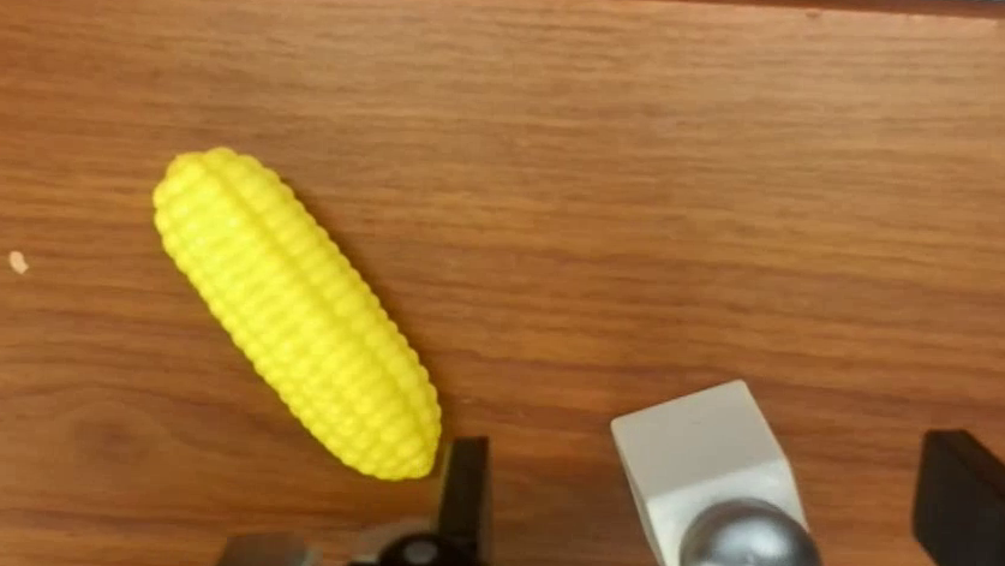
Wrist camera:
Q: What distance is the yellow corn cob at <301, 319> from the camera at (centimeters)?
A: 19.8 cm, roughly.
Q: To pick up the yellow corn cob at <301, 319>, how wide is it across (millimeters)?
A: roughly 33 mm
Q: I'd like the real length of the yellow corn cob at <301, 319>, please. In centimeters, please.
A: About 9.4 cm, I think.
